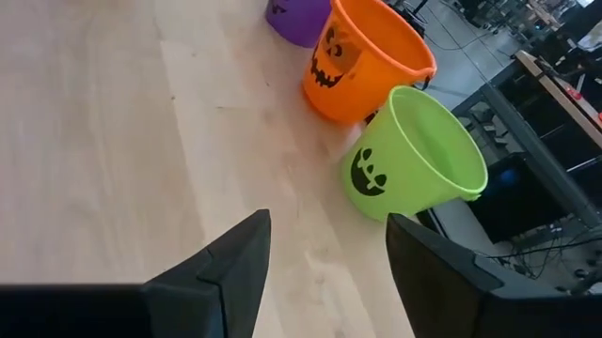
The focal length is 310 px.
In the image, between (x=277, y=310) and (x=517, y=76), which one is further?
(x=517, y=76)

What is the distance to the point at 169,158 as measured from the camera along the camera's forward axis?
0.932ft

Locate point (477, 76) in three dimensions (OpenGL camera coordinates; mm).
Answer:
(2205, 1202, -3825)

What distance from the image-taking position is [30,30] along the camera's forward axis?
28.0 cm

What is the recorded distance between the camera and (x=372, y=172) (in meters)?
0.340

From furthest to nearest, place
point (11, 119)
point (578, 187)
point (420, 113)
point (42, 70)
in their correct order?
point (578, 187), point (420, 113), point (42, 70), point (11, 119)

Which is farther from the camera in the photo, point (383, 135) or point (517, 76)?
point (517, 76)

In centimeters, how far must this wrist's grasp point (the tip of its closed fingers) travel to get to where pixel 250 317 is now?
4.3

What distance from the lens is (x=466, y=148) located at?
37.9 centimetres

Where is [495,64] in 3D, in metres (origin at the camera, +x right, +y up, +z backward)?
(2.810, 1.568, -4.413)

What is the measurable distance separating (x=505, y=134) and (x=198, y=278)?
2863 millimetres

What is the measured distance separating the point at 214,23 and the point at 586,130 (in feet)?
8.070

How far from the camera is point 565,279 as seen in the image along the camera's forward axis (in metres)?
2.377

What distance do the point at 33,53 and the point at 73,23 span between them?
0.204ft

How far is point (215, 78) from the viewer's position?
374mm

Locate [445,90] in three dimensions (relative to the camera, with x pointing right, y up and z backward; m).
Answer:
(1.458, 0.828, -3.106)

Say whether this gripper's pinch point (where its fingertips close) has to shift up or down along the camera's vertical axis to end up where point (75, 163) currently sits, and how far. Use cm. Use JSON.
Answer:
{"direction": "up", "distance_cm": 2.4}

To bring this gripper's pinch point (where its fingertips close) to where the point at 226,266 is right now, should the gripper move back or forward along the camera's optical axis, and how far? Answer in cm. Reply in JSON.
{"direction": "back", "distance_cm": 4.5}

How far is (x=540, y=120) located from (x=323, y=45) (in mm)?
2506

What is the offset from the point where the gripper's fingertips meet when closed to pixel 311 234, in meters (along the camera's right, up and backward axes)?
(-0.002, -0.048, -0.212)

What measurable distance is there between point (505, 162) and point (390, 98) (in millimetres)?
2256

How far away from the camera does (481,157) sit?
36.1 cm

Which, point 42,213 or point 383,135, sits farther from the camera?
point 383,135

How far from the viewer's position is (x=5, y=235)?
7.66 inches

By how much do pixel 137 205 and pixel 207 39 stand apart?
0.258m

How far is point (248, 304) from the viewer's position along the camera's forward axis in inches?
3.06

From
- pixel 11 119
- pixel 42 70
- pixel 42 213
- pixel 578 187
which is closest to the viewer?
pixel 42 213
